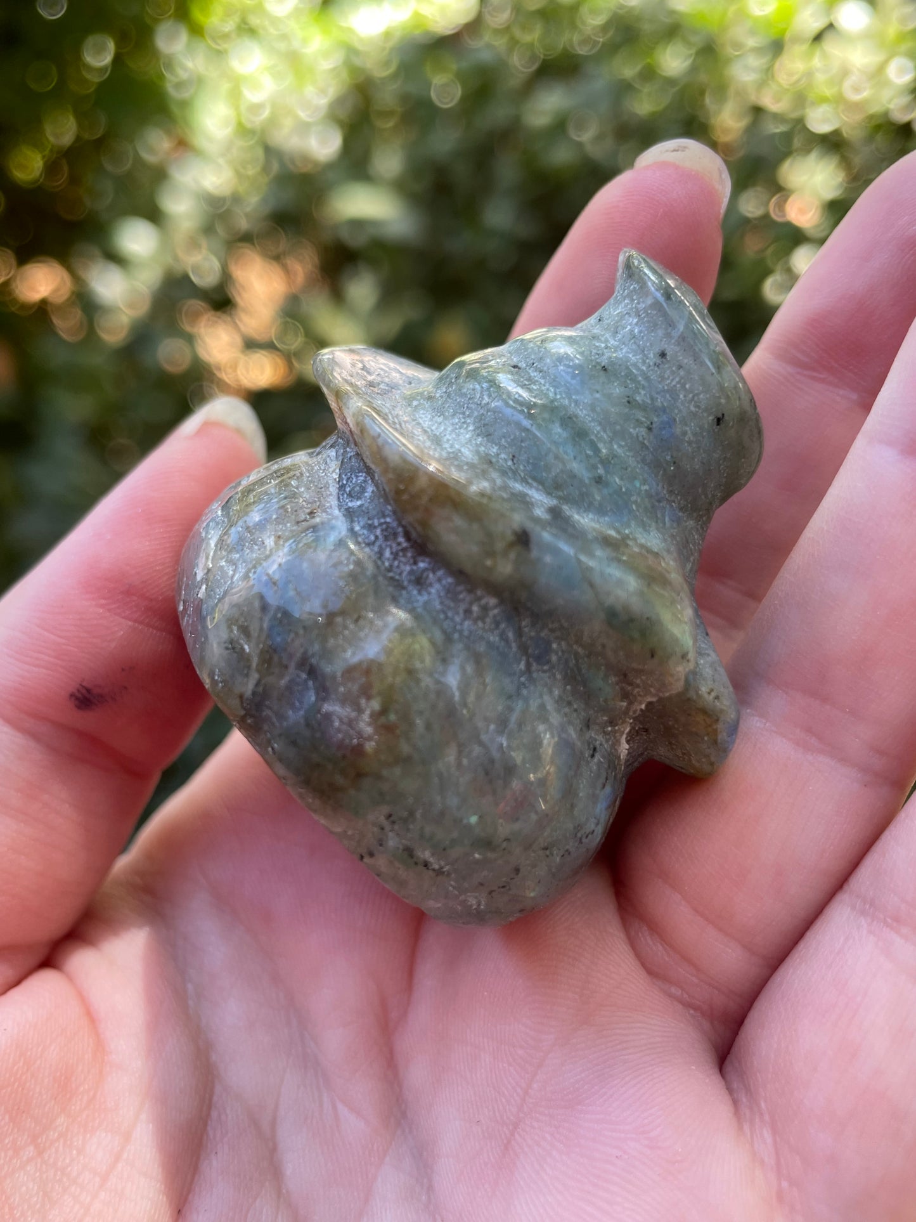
1. Check whether the distance from the camera to the carved labradorite stone at (x=486, y=593) exceeds 20 centimetres.
No
2. Ranking pixel (x=902, y=298) and pixel (x=479, y=725) by distance from the camera, which comes out farther?
Pixel (x=902, y=298)
3. Distance of pixel (x=523, y=547) from the lens? No need to be exact.
11 centimetres
4. Is pixel (x=835, y=780) less than 5 centimetres away from where the picture was taken?
No
5. How far off is pixel (x=902, y=298) from the carved labradorite stone at (x=486, y=593)? No need to be exact.
5 centimetres
6. distance pixel (x=479, y=725) and pixel (x=835, y=780)
No need to be exact.
3 centimetres
